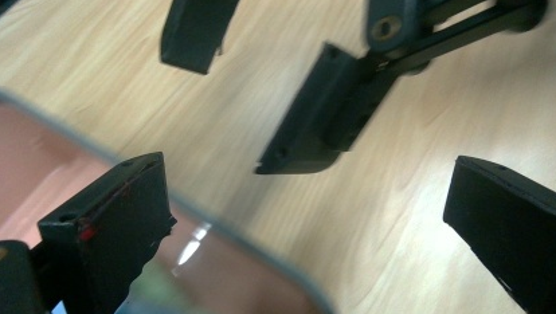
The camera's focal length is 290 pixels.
- Point 445,121 further away than point 116,173?
- Yep
- Between point 445,121 and point 247,165, what's the distance?
- 16.4 cm
- Find the distance between point 391,227 and the camera.
- 20.6 cm
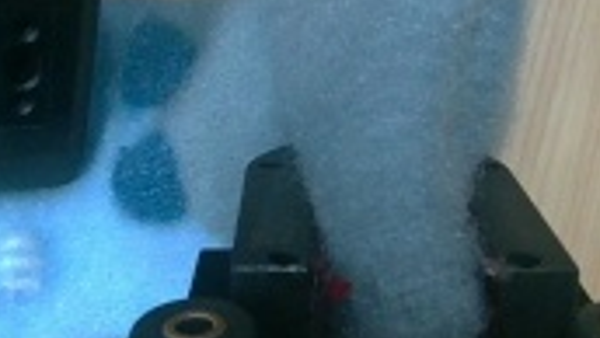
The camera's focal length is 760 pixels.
- Point 284,280 further away than point 197,71?
- Nope
- Between point 242,214 and point 287,332, what's the distance?
- 1.5 cm
- Find the distance between point 78,196 and the camera.
- 11.0 cm
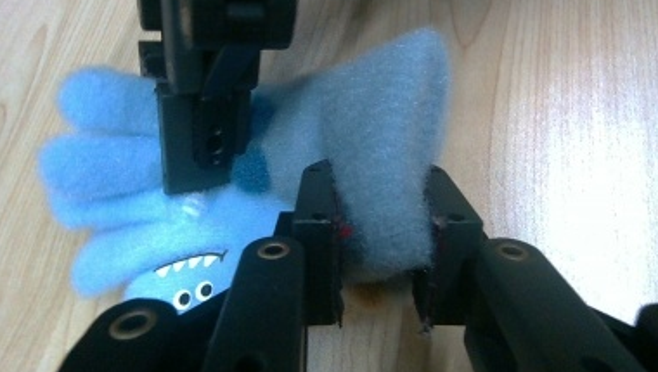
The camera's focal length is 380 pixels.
- Point 262,327 further away than point 21,239?
- Nope
- Between point 243,182 and point 295,64, what's the distance?
- 6.6 cm
- Find the distance between point 603,40 and the camera.
- 11.8 cm
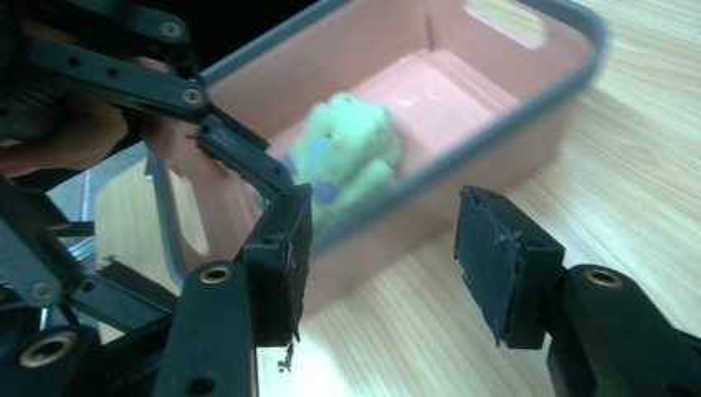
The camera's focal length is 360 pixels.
- Point 35,143 further away than point 204,222?
- Nope
- Between point 35,143 and point 582,280, what's the distance?
- 18.4 cm
- Find the distance between point 440,318 and the camera.
- 22.1 cm
